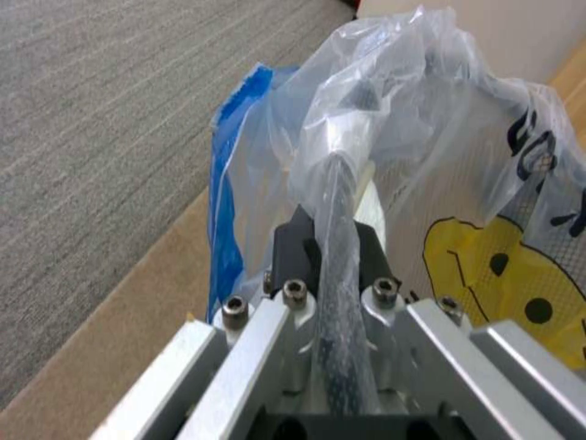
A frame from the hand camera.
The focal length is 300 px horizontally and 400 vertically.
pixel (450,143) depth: 7 inches
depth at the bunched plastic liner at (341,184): 5 inches
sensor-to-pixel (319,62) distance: 6 inches
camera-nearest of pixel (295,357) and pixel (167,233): pixel (295,357)
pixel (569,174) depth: 7 inches
